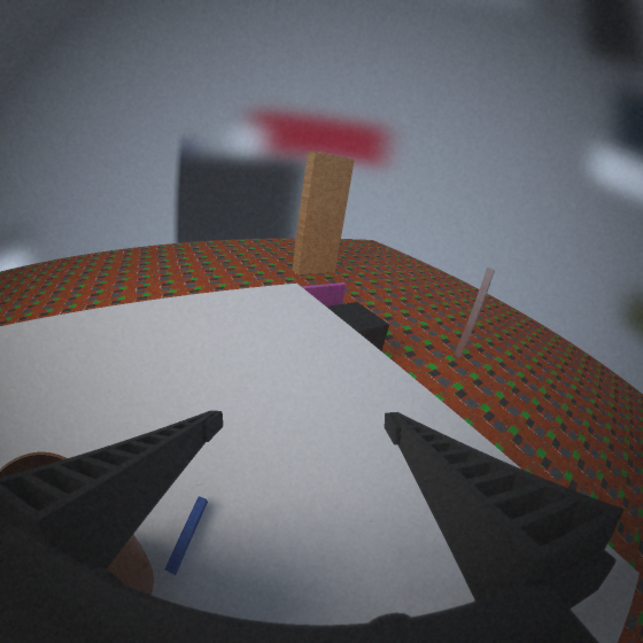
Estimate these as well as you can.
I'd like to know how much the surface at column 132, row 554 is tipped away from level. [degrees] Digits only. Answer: 87
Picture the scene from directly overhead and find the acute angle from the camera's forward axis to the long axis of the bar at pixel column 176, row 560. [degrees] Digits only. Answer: 4
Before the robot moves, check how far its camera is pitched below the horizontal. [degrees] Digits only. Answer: 28
